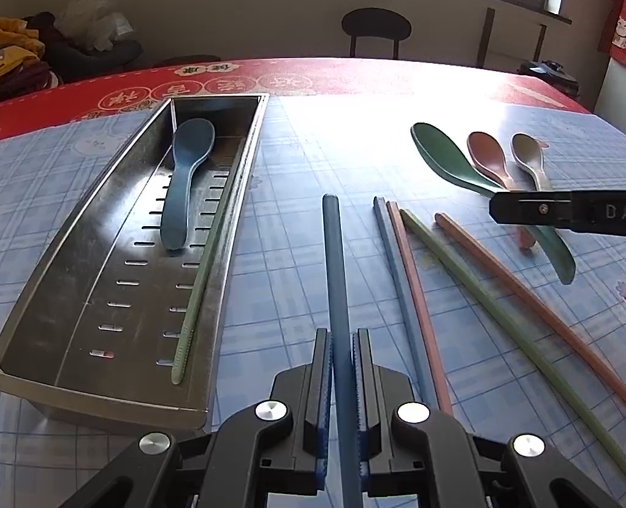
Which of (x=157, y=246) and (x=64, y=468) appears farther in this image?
(x=157, y=246)

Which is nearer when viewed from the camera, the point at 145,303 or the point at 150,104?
the point at 145,303

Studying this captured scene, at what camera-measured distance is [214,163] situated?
293 millimetres

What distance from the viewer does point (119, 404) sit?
10.3 cm

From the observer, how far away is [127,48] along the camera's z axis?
0.887 m

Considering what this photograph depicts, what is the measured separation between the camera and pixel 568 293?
0.202 metres

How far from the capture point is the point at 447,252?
0.218 m

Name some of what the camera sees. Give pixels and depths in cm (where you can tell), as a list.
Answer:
- chair [377, 30]: 113.8 cm
- blue chopstick [335, 276]
- green chopstick [200, 287]
- blue spoon [187, 178]: 24.1 cm
- steel utensil tray [122, 300]: 18.5 cm

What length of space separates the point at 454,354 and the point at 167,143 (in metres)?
0.279

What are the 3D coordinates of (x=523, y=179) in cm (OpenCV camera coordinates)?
(19.5, -6.9, 30.8)

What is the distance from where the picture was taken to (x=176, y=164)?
10.38 inches

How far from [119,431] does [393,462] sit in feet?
0.385

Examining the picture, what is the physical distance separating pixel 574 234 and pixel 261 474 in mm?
294

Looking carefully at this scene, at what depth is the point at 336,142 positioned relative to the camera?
333mm

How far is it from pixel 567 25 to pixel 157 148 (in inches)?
77.46

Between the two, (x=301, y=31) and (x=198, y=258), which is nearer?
(x=198, y=258)

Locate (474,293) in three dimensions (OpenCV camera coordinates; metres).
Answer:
(0.090, 0.023, 0.198)

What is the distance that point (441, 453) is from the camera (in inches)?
2.36
